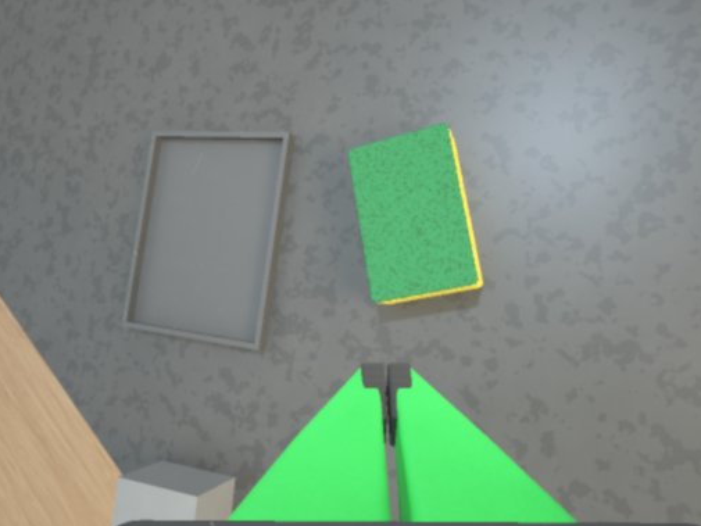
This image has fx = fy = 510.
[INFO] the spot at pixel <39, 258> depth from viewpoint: 47.7 cm.
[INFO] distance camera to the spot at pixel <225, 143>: 41.9 cm.
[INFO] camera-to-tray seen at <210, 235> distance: 41.4 cm.
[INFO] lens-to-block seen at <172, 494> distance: 34.8 cm.
